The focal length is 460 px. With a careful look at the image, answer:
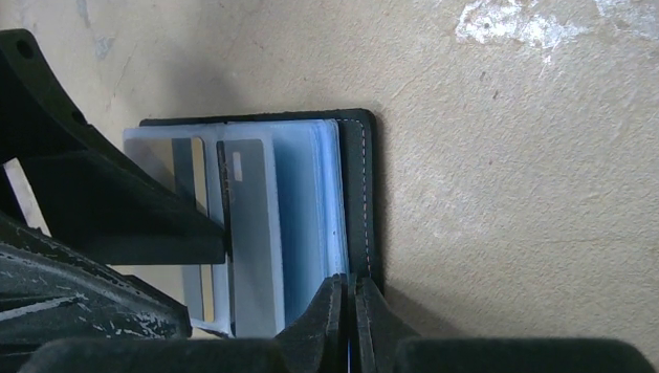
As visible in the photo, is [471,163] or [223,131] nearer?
[471,163]

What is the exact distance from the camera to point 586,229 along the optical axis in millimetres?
107

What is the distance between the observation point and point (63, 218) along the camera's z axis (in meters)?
0.199

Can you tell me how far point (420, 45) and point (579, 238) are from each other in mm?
69

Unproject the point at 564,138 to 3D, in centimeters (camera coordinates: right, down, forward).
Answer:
(5.8, -1.2, 10.9)

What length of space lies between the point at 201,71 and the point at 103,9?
110 mm

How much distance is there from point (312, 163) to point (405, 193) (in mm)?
33

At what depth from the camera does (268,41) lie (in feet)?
0.585

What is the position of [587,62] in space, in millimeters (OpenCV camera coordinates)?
(61, -29, 104)

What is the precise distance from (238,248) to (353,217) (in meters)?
0.060

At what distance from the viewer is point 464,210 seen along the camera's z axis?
0.129 meters

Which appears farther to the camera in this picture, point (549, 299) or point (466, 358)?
point (549, 299)

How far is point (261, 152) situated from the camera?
6.67 inches

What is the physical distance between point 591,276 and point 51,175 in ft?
0.652

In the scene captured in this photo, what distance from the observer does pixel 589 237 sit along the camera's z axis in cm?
10.7

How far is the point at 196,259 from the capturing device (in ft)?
0.648

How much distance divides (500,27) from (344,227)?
0.253 feet

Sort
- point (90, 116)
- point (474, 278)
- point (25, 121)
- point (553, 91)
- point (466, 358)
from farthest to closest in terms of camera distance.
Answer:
point (90, 116) > point (25, 121) > point (474, 278) > point (553, 91) > point (466, 358)

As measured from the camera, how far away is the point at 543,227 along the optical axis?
11.5 cm

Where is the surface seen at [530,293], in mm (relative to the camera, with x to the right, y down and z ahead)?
(54, 29, 119)

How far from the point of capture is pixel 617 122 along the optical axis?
10.1cm

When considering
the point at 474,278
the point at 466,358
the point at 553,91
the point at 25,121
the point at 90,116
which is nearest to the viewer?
the point at 466,358
